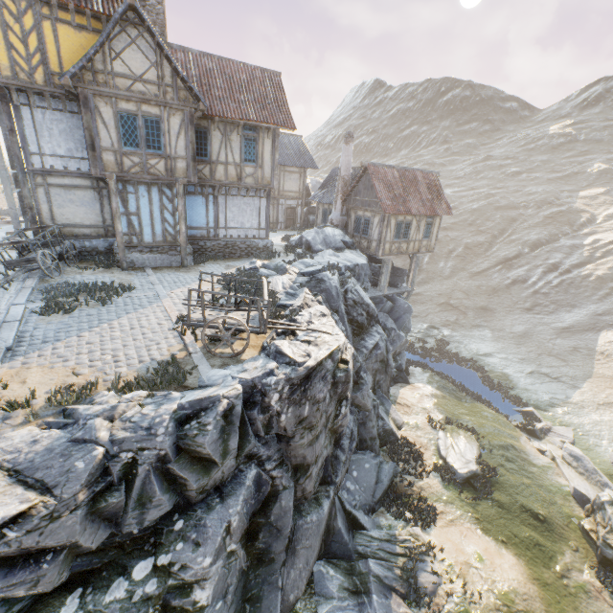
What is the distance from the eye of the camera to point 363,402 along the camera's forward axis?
12.7 metres

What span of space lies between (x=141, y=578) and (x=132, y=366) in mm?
4068

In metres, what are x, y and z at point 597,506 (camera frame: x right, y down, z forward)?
(12.50, 8.59, 13.18)

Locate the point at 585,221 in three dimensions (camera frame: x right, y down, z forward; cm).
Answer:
(4039, -1226, 4434)

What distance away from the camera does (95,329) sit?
8734mm

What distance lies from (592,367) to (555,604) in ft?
74.1

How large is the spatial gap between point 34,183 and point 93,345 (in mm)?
10473

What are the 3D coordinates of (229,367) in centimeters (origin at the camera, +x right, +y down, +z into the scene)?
(-184, 145, 732)

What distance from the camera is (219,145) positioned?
604 inches

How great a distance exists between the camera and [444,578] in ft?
32.5

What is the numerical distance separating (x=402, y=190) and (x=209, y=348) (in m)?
19.4

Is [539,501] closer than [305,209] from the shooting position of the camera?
Yes

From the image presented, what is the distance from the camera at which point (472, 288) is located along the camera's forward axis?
1531 inches

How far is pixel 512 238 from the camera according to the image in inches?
1752

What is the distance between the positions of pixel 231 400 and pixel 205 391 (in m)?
0.60

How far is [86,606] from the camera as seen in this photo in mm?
5246

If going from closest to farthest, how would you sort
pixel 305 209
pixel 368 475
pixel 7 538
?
1. pixel 7 538
2. pixel 368 475
3. pixel 305 209

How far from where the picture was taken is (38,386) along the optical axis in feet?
20.8

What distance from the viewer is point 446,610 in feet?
29.5

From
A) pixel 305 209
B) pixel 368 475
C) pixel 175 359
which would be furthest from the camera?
pixel 305 209

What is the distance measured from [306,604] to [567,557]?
10.8 meters

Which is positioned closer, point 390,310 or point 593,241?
point 390,310

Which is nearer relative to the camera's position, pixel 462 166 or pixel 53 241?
pixel 53 241
